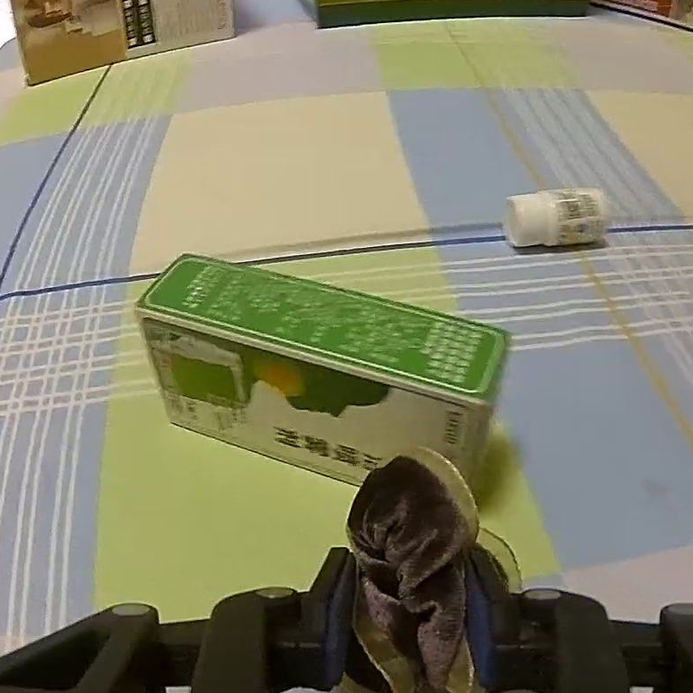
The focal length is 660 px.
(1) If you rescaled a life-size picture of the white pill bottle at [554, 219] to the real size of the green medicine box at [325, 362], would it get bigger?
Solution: yes
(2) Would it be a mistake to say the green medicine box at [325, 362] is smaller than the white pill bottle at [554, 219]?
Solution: yes
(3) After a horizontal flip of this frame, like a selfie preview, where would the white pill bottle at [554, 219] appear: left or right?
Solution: left
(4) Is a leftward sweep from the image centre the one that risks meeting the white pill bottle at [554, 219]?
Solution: no
